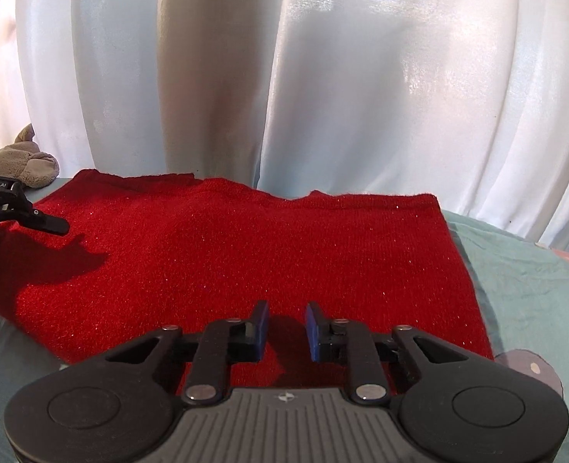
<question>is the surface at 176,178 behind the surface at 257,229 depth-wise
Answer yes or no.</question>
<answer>yes</answer>
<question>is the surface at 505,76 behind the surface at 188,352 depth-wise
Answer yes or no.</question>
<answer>yes</answer>
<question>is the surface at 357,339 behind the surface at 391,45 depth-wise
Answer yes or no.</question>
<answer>no</answer>
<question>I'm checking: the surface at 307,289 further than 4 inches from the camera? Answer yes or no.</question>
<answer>yes</answer>
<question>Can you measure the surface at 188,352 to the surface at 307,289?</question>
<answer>Somewhere around 4.7 inches.</answer>
